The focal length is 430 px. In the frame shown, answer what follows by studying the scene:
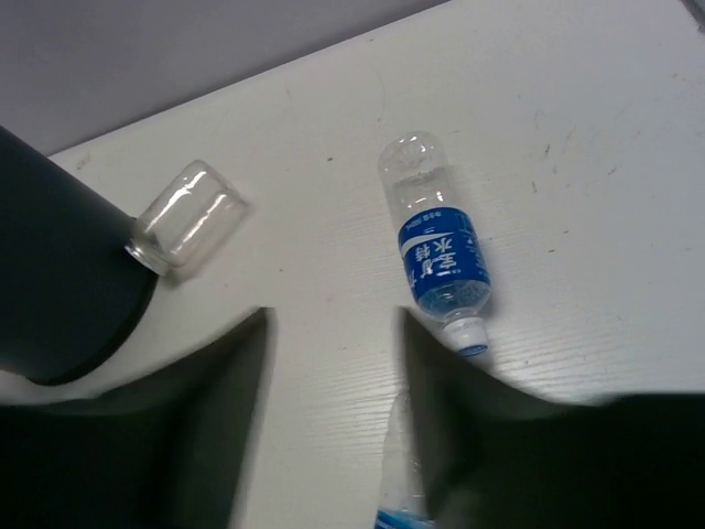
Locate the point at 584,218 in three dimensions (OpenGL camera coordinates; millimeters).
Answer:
(197, 45, -365)

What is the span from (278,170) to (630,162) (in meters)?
0.371

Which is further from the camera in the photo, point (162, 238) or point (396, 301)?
point (162, 238)

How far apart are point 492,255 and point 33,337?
450mm

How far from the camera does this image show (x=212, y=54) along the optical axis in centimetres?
62.0

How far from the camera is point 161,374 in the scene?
0.288 feet

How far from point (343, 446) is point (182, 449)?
0.305 m

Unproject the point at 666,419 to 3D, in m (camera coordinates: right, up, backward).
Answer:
(0.024, -0.011, -0.032)

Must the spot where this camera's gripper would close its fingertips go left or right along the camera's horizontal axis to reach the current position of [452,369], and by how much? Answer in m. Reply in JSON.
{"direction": "right", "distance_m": 0.027}

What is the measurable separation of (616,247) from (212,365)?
35.3 centimetres

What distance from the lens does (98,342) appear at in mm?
471

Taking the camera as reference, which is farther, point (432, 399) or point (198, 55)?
point (198, 55)

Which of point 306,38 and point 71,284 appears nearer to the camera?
point 71,284

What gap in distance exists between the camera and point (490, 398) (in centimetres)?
7.4

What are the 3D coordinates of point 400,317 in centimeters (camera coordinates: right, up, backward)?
(4.2, -4.1, -38.3)

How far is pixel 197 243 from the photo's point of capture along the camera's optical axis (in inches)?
19.45

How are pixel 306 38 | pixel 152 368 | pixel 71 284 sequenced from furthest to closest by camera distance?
1. pixel 306 38
2. pixel 152 368
3. pixel 71 284

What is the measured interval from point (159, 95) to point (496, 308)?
0.610 metres

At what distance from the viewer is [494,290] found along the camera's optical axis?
0.365m

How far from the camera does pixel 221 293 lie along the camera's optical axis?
47.1cm

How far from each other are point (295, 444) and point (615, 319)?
0.897 ft

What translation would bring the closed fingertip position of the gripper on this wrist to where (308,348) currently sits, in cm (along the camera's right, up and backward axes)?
(-3.5, -5.6, -25.3)

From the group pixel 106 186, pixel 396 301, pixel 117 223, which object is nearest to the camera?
pixel 396 301

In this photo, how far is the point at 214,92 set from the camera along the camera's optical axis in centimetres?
66.4

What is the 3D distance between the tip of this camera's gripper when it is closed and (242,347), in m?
0.048

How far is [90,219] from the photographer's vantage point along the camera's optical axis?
0.452 m

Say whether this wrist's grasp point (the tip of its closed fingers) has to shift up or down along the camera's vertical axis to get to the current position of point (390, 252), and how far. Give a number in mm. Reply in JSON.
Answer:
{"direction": "up", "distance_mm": 34}
